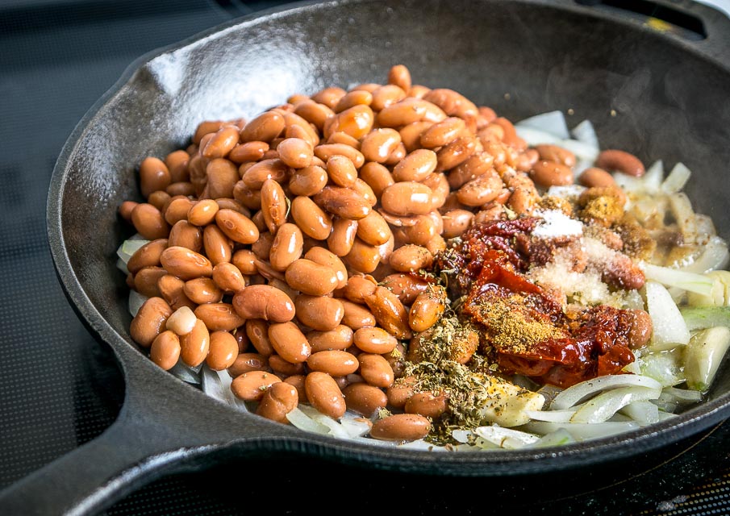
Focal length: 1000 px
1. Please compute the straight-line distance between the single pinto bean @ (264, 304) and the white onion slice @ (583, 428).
My estimate is 8.1 cm.
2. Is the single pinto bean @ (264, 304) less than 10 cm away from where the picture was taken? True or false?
false
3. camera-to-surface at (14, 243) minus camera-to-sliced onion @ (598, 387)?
Depth difference is 6.6 cm.
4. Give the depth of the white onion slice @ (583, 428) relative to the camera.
Looks like 23.4 cm.
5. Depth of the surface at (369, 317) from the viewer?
That's 24.9 cm.
